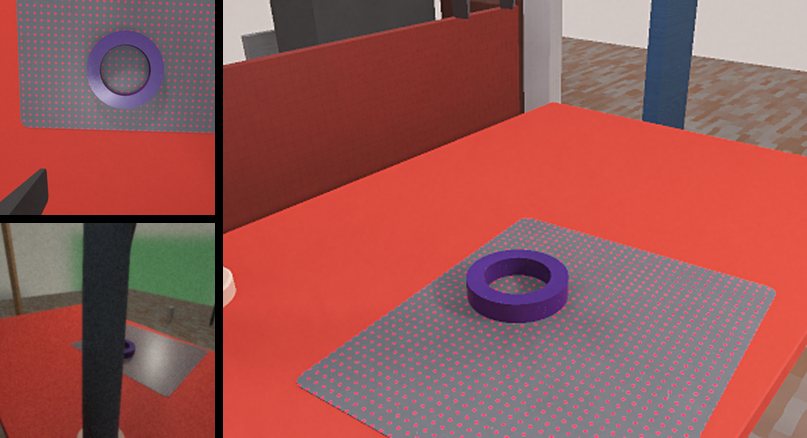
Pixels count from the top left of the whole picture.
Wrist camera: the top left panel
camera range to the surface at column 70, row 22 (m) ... 0.40
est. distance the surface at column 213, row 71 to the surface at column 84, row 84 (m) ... 0.21
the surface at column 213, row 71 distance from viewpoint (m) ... 0.41
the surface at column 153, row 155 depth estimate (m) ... 0.44
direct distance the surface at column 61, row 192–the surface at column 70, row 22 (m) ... 0.28
